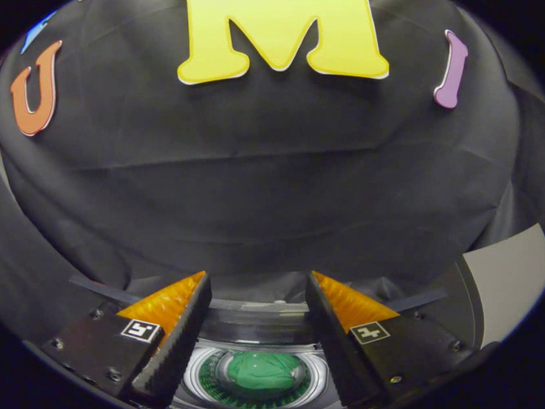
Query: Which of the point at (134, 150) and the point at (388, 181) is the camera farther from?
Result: the point at (388, 181)
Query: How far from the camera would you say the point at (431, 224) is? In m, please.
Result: 0.591 meters
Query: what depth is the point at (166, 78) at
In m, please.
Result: 0.253 meters
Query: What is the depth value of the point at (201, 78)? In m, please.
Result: 0.260 meters
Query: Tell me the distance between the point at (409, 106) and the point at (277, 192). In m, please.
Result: 0.368 meters
